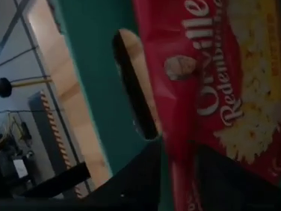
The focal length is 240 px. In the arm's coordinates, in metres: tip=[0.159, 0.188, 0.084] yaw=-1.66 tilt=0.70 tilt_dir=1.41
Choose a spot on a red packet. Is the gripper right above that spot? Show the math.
Red packet: at (231, 72)
Where the gripper would land: (180, 154)
Gap right in the picture ≈ 0.008 m
Gap up in the picture ≈ 0.034 m
Picture right, in the arm's axes = (cos(yaw), sin(yaw)) = (cos(-1.66), sin(-1.66)) = (-0.089, -0.996)
Picture up, in the arm's axes = (-sin(yaw), cos(yaw)) = (0.996, -0.089)
Move = gap right × picture right + gap up × picture up = 0.008 × (-0.089, -0.996) + 0.034 × (0.996, -0.089) = (0.033, -0.011) m
Goal = tip + move = (0.159, 0.188) + (0.033, -0.011) = (0.192, 0.177) m
Distance to move = √(0.033² + (-0.011)²) = 0.035 m
Lined up (within 0.02 m)? 0.035 ≥ 0.02, so no
